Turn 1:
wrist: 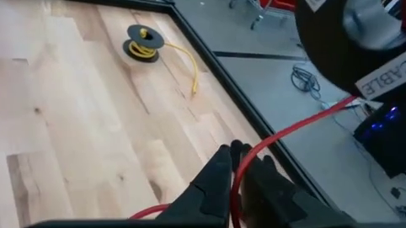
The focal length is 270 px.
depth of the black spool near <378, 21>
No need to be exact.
100 mm

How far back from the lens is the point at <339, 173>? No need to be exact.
1821 mm

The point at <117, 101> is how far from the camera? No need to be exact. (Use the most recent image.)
398 mm

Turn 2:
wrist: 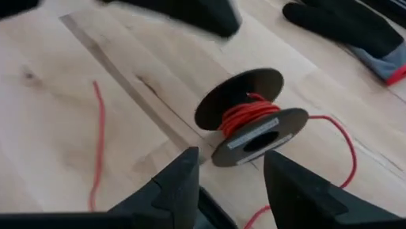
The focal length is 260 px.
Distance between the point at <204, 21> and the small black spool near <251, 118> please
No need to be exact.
61 mm

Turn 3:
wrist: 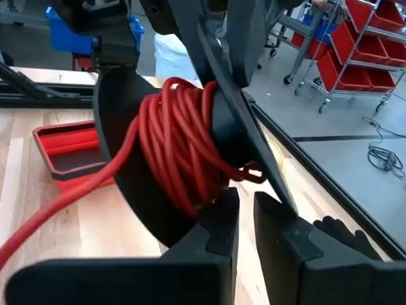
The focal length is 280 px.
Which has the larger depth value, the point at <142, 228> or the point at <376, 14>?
the point at <376, 14>

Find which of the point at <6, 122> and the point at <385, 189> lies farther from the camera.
the point at <385, 189>

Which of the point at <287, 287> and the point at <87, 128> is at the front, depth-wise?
the point at <287, 287>

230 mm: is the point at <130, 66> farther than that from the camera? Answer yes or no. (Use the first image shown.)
yes

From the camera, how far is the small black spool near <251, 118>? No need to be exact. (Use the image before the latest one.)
148 mm

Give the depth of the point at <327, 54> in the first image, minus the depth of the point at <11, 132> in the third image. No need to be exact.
-371 mm

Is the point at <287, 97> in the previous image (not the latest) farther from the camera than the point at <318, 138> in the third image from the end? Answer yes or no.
no

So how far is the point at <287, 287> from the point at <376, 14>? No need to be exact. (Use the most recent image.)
3196 mm

